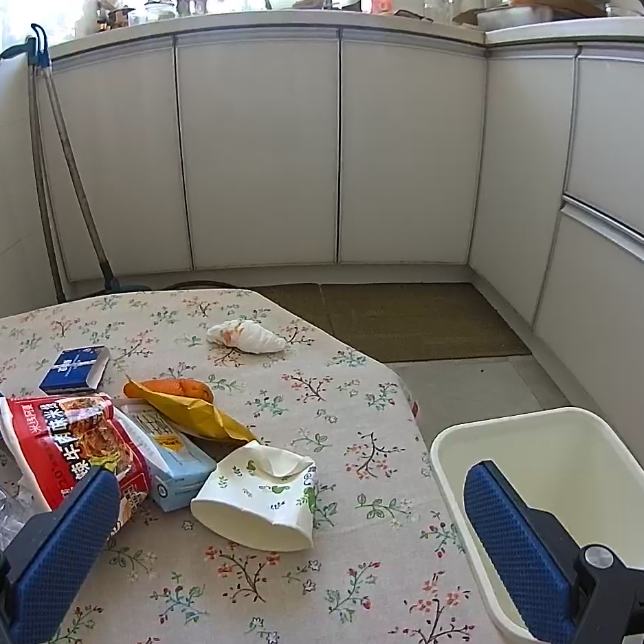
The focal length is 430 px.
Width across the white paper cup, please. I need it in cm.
7.9 cm.
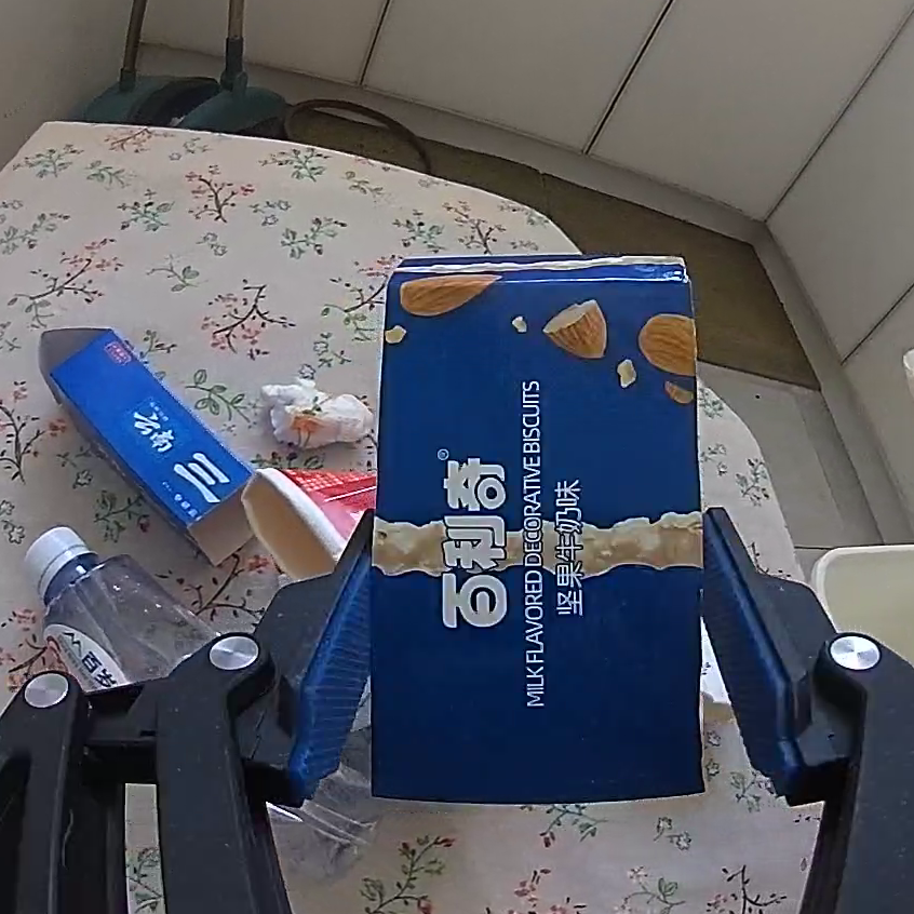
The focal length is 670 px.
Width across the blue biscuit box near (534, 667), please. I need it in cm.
5.2 cm.
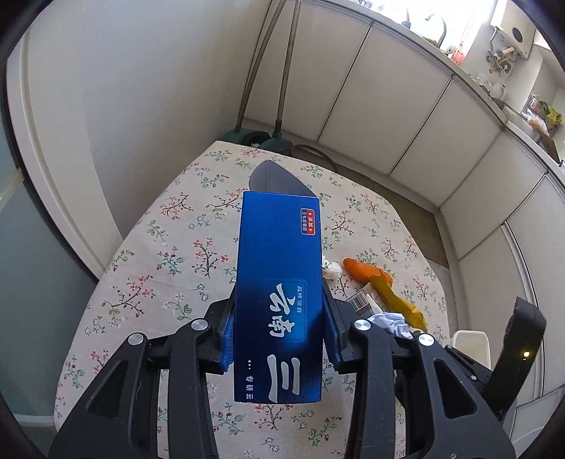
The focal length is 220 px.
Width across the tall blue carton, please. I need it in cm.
3.8 cm.
